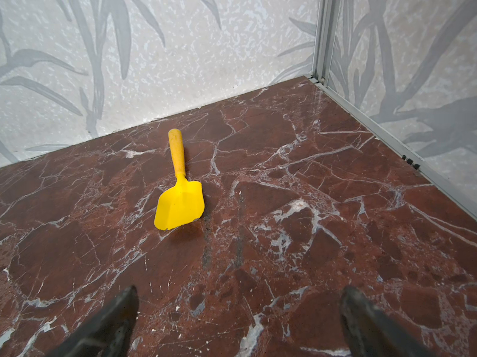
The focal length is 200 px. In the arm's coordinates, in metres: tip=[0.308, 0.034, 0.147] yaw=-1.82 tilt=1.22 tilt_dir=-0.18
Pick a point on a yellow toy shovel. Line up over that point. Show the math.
Yellow toy shovel: pixel (179, 198)
Going straight down, the gripper lands at: (261, 338)
Error right in the image: about -0.108 m
Error up in the image: about 0.164 m
Image right, in the arm's axes = (cos(yaw), sin(yaw)) = (cos(-1.82), sin(-1.82)) = (-0.247, -0.969)
Image up, in the arm's axes = (-sin(yaw), cos(yaw)) = (0.969, -0.247)
Move = error right * image right + error up * image up = -0.108 * (-0.247, -0.969) + 0.164 * (0.969, -0.247) = (0.186, 0.064) m
Target = tip + move = (0.308, 0.034) + (0.186, 0.064) = (0.494, 0.098) m
Distance to move = sqrt(0.186^2 + 0.064^2) = 0.197 m
Lined up before the move (within 0.02 m)? 0.197 >= 0.02, so no
